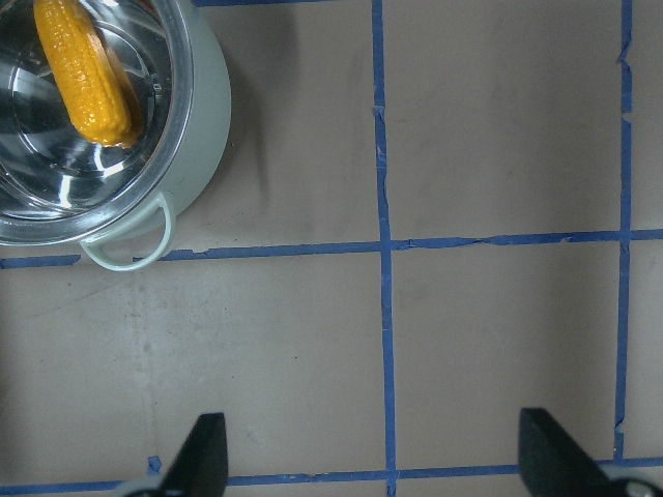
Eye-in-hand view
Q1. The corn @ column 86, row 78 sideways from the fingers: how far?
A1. 0.204 m to the left.

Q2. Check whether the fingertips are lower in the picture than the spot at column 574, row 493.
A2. No.

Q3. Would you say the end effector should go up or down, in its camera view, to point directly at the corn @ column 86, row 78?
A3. Up.

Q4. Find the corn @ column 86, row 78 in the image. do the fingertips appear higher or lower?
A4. Lower.

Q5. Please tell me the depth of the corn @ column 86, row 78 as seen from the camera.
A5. 0.369 m.

